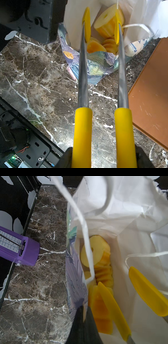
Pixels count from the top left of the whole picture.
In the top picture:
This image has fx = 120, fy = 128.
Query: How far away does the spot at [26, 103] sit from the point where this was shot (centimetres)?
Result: 44.5 cm from the camera.
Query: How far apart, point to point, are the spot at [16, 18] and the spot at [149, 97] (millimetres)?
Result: That's roughly 380 mm.
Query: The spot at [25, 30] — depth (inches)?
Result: It's about 4.8 in away.
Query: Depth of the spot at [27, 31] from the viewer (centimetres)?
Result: Around 12.2 cm.
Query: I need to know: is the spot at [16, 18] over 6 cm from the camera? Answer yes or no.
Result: yes
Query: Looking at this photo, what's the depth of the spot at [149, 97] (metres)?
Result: I'd estimate 0.363 m.
